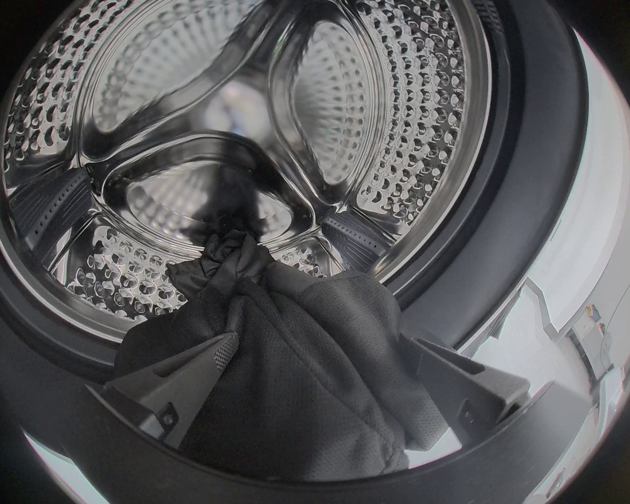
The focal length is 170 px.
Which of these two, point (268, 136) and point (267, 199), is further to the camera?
point (267, 199)

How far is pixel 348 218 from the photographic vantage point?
298mm

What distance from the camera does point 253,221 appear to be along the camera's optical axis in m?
0.300

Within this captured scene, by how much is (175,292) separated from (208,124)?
0.738 ft

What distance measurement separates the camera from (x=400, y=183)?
0.241 m

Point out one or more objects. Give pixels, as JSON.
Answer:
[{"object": "black garment", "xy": [309, 400]}]

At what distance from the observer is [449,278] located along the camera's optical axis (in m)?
0.104

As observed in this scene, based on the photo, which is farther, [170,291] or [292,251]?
[292,251]

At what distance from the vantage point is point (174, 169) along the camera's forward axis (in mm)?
179

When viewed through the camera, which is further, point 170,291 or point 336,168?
point 336,168

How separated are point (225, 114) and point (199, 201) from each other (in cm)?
14.1

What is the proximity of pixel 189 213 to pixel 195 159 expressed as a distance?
9.6 cm

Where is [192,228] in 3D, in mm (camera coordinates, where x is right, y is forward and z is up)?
(-213, 259, 40)

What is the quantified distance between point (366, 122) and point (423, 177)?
152 millimetres

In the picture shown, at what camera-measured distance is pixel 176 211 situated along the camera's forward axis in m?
0.227

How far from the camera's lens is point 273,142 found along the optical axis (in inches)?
8.21

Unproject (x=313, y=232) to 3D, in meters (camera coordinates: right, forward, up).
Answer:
(-0.002, 0.350, 0.039)

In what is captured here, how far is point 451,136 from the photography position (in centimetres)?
15.2
